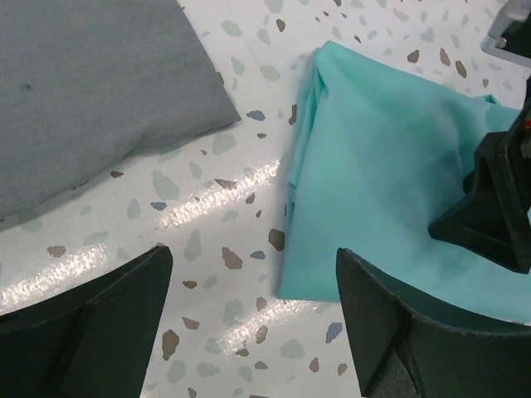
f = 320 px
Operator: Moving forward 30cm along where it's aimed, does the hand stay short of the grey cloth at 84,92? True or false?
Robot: False.
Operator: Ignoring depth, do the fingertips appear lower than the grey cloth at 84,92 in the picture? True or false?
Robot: True.
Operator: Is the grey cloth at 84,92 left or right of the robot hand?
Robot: Left.
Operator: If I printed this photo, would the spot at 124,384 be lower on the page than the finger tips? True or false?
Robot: True.
